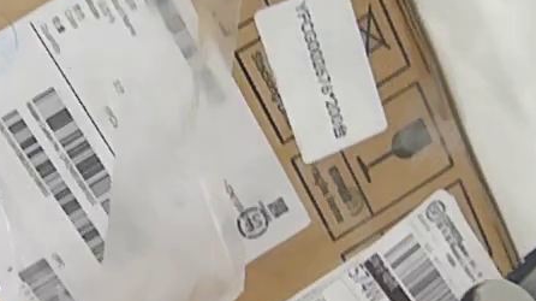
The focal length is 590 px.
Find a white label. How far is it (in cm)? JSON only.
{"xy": [310, 35], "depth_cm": 19.5}
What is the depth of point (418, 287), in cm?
20.8
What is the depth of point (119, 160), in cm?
18.0
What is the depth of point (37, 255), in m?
0.17
